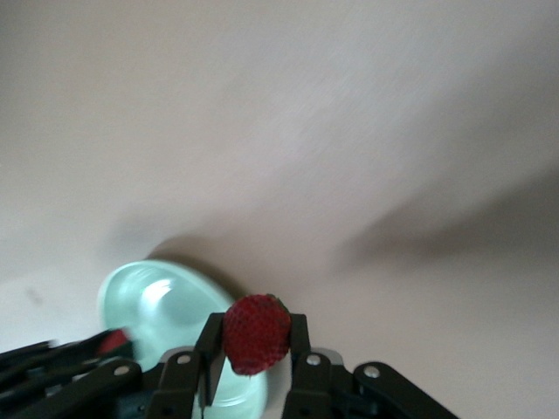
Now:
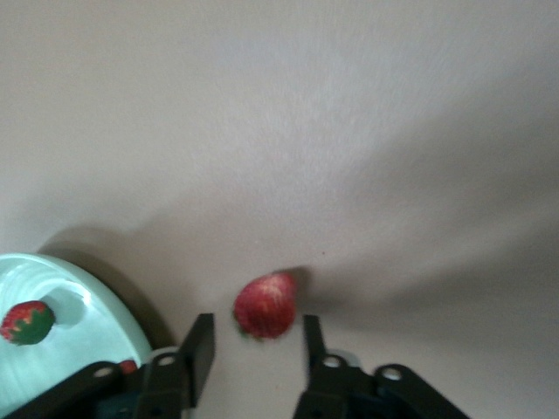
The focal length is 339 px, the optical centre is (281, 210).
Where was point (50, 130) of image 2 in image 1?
[149, 164]
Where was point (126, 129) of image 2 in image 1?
[211, 159]
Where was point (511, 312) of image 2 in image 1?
[520, 266]
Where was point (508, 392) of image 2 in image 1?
[523, 323]
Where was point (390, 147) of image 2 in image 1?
[419, 157]
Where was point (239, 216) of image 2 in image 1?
[308, 215]
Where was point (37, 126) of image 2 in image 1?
[138, 162]
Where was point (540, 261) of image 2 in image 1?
[537, 228]
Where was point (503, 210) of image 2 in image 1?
[507, 194]
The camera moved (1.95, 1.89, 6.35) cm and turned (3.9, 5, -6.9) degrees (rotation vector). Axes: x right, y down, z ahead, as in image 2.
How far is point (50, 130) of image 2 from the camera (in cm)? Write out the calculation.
Same point in image 1: (149, 164)
Lens distortion: small
With the camera's turn undone = (149, 164) rotated by (-3.9, -5, 6.9) degrees = (120, 168)
Parallax in x = 120 - 50 = 70 px
Pixels from centre = 120 - 281 = -161 px
Depth = (focal length * move right - pixels from centre * move ahead) / parallax = (339 * 1.95 - (-161) * 6.35) / 70 = (661.05 - (-1022.35)) / 70 = 1683.4 / 70 = 24.0 cm
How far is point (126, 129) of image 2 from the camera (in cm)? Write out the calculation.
Same point in image 1: (211, 159)
Lens distortion: small
With the camera's turn undone = (211, 159) rotated by (-3.9, -5, 6.9) degrees = (186, 172)
Parallax in x = 186 - 126 = 60 px
Pixels from centre = 186 - 281 = -95 px
Depth = (focal length * move right - pixels from centre * move ahead) / parallax = (339 * 1.95 - (-95) * 6.35) / 60 = (661.05 - (-603.25)) / 60 = 1264.3 / 60 = 21.1 cm
